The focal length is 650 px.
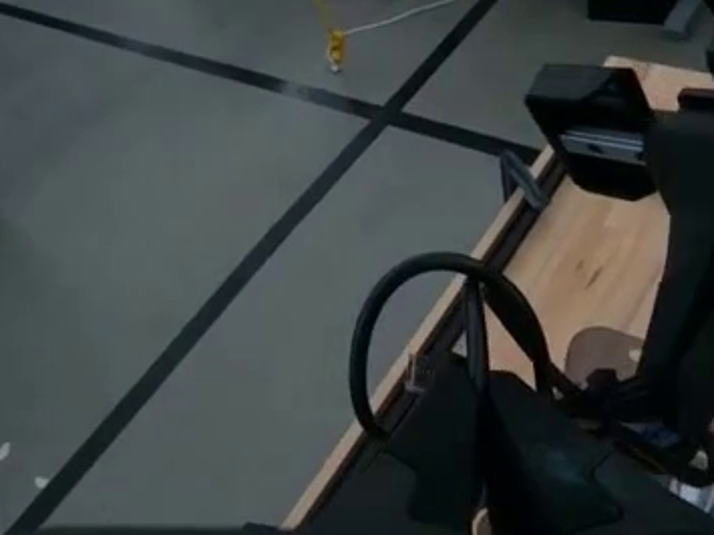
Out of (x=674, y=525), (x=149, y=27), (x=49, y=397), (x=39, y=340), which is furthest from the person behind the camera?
(x=149, y=27)

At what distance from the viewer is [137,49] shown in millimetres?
3023

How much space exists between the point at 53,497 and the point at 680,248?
1.82m

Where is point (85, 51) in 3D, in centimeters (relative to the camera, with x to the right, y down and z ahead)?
(-121.3, -97.5, 312.0)

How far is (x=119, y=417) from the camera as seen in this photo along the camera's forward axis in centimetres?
177.2

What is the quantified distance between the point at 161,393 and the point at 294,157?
0.91 metres

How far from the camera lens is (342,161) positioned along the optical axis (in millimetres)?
2177

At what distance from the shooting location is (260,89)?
2.57m

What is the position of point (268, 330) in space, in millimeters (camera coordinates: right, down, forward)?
(-235, 175, 1814)

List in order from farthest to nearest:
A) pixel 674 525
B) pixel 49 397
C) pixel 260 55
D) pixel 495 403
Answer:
1. pixel 260 55
2. pixel 49 397
3. pixel 495 403
4. pixel 674 525

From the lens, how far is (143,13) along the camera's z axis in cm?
321.4

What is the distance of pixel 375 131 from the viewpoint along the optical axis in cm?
223.1

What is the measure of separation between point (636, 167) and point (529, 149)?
183.7 centimetres

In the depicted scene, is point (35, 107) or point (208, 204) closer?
point (208, 204)

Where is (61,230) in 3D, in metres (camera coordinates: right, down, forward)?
(-1.004, -0.125, 2.353)

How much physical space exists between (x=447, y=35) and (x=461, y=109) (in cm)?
45.6

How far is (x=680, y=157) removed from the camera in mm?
171

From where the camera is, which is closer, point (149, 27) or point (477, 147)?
point (477, 147)

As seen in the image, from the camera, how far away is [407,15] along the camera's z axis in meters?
2.64

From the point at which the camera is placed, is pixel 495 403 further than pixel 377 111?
No

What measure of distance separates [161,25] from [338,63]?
1031 mm

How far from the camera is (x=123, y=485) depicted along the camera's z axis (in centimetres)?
163.7

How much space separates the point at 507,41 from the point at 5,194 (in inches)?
76.84
